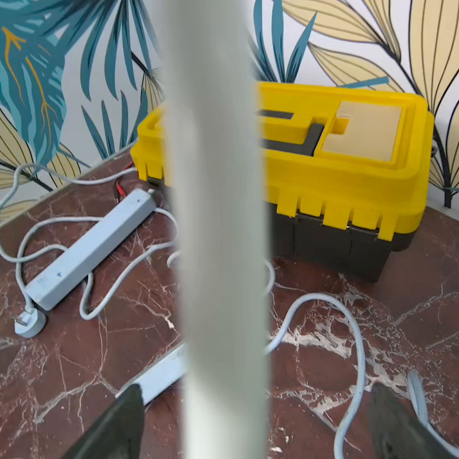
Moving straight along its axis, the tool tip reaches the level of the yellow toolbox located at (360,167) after 0.207 m.
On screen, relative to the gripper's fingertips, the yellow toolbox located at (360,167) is higher.
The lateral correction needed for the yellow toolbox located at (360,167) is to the right.
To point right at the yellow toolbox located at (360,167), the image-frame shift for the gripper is up.
